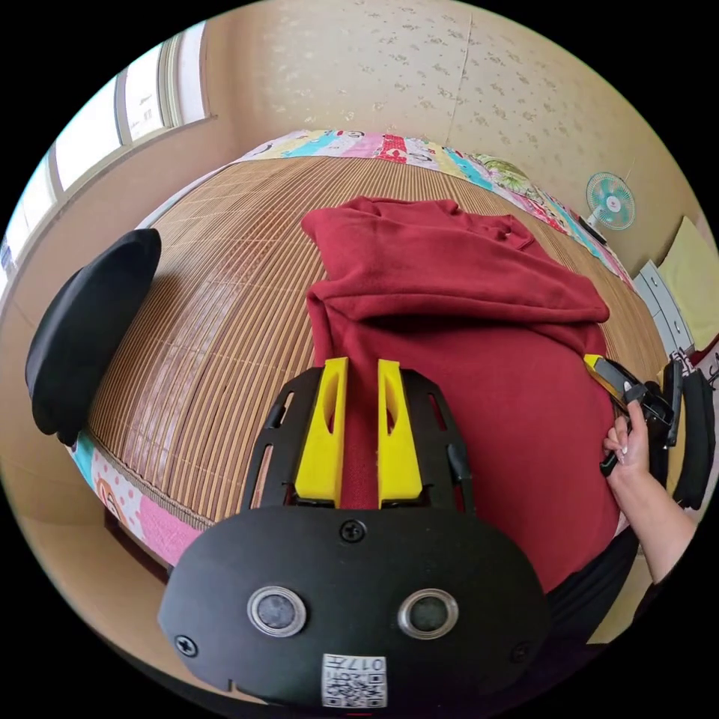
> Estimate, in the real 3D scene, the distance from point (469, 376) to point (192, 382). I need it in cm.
25.9 centimeters
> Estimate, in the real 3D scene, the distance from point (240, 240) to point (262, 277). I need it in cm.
11.5 centimeters
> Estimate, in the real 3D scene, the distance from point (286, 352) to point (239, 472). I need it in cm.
11.3 centimeters
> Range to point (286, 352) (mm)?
188 millimeters
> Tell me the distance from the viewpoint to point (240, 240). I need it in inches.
10.3 inches
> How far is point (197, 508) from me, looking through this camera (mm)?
121 millimeters
